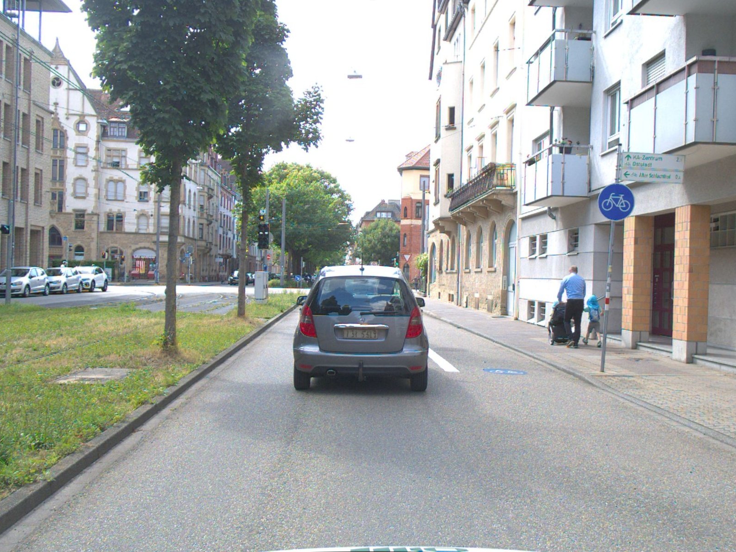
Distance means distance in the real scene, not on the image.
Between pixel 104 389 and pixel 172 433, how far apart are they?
2203 millimetres

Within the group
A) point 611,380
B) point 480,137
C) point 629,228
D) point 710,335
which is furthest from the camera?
point 480,137

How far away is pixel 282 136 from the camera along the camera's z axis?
20.2 metres

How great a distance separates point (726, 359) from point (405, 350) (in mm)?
6707

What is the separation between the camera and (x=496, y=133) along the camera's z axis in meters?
31.7

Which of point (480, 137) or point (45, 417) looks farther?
point (480, 137)

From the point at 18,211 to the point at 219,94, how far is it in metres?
37.8

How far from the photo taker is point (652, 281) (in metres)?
16.4

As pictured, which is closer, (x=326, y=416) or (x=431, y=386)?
(x=326, y=416)

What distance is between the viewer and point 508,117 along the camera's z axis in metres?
29.1

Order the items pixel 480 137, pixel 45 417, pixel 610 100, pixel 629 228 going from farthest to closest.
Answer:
pixel 480 137, pixel 610 100, pixel 629 228, pixel 45 417

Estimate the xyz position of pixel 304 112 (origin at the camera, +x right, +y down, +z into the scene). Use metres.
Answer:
(-1.73, -4.24, 20.25)

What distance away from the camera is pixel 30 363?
11.4 m

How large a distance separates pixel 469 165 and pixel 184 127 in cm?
2804

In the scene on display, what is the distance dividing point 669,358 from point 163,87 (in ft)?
34.0

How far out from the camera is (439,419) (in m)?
7.71

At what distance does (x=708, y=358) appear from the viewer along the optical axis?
621 inches

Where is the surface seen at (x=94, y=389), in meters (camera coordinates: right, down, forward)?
(-3.22, 1.27, 8.75)

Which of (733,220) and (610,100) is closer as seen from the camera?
(733,220)

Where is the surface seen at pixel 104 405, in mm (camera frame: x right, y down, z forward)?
(-2688, 1256, 7585)

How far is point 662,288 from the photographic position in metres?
18.6

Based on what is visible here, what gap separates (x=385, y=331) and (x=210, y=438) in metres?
2.84

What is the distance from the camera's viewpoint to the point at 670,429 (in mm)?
7927
